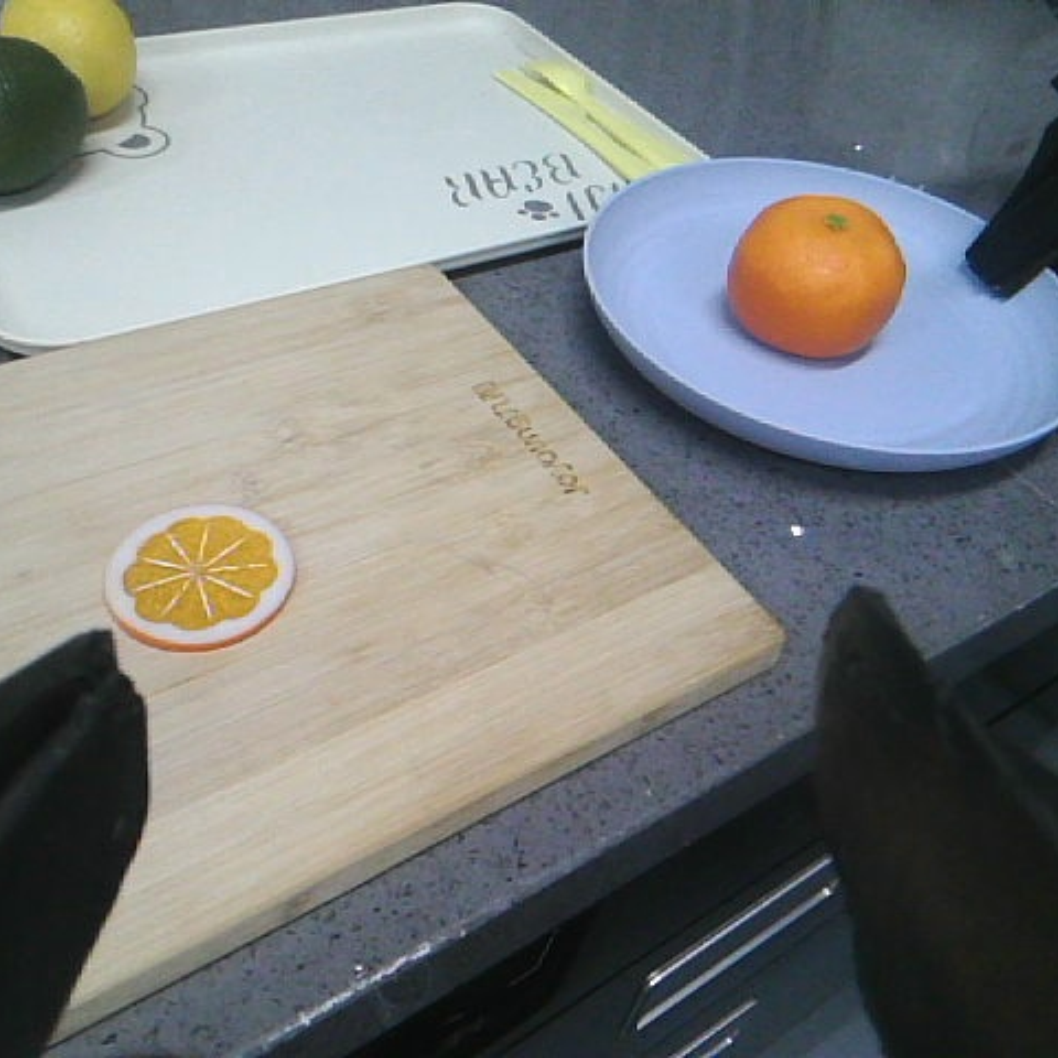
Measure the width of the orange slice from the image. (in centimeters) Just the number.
5.6
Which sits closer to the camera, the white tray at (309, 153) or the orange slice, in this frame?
orange slice
